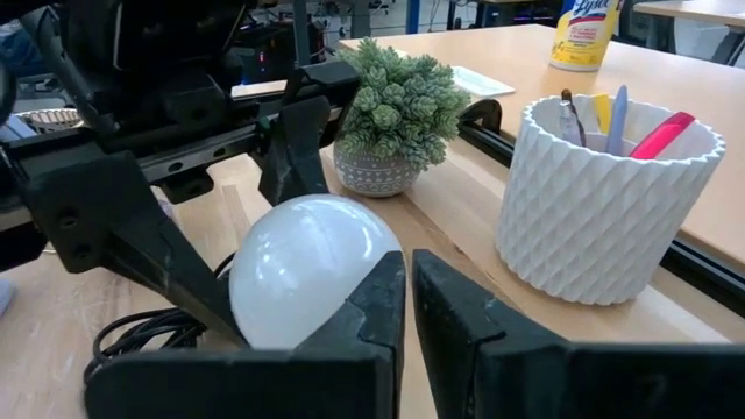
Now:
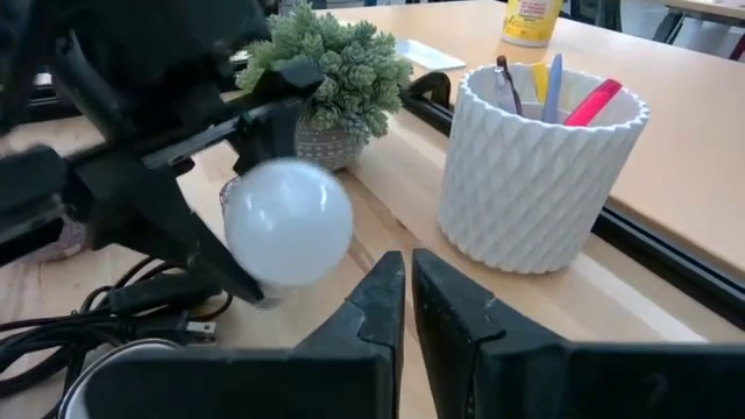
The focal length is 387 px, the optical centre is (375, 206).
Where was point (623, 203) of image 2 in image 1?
[690, 234]
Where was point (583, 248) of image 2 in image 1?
[652, 281]
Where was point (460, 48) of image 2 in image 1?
[507, 73]
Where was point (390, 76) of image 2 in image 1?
[450, 106]
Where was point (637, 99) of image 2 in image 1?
[710, 131]
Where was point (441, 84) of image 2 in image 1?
[493, 111]
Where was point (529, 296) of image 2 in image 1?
[591, 326]
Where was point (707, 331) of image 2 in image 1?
out of view
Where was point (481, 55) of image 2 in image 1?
[529, 80]
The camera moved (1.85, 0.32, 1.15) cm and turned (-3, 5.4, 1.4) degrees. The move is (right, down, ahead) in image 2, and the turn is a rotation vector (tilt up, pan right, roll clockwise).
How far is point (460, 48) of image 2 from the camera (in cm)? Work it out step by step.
In image 1: (507, 73)
Lens distortion: small
Corrected for the turn = (507, 73) rotated by (3, -5.4, -1.4) degrees = (466, 51)
Shift in x = 466 - 460 = 6 px, too small to triangulate
Depth by eye ~ 74.7 cm
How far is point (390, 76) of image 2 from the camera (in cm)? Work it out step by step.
In image 1: (450, 106)
Lens distortion: small
Corrected for the turn = (450, 106) rotated by (3, -5.4, -1.4) degrees = (411, 84)
Shift in x = 411 - 390 = 21 px
Pixels from centre = 411 - 375 = 36 px
Depth = (focal length * move right - pixels from centre * move ahead) / shift = (387 * 1.85 - 36 * 1.15) / 21 = (715.95 - 41.4) / 21 = 674.55 / 21 = 32.1 cm
